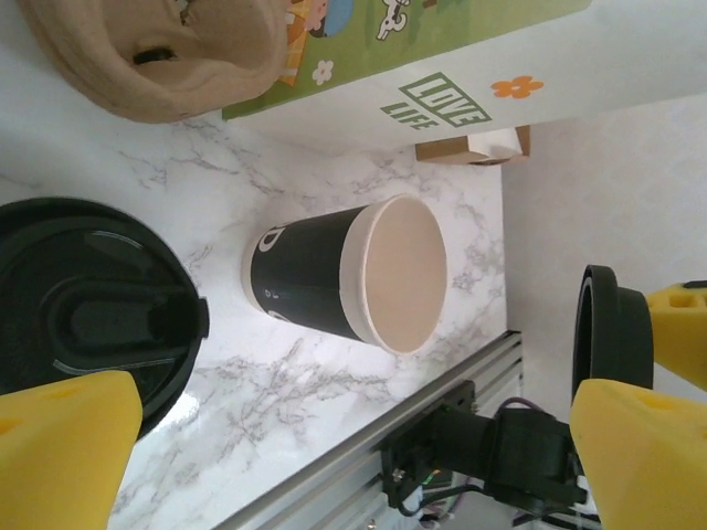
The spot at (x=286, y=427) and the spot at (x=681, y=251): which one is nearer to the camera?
spot at (x=286, y=427)
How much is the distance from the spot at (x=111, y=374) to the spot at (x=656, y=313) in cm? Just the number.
22.0
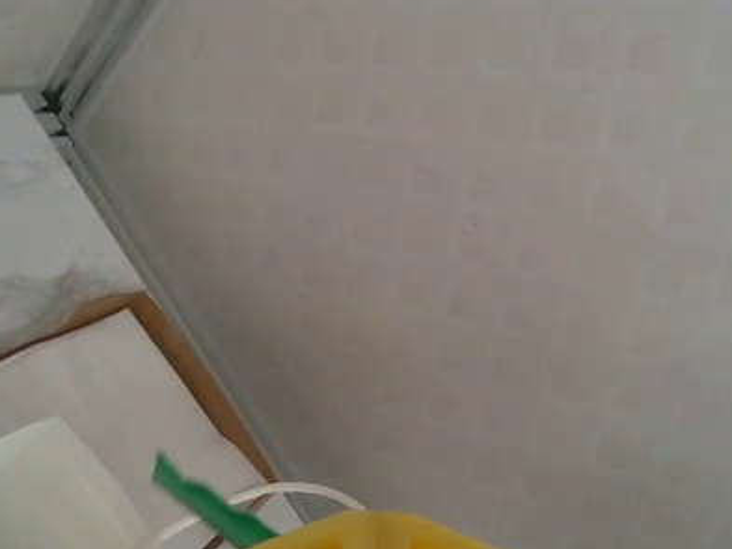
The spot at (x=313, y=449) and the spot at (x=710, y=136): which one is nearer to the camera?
spot at (x=710, y=136)
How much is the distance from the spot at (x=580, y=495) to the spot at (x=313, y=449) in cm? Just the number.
27.1
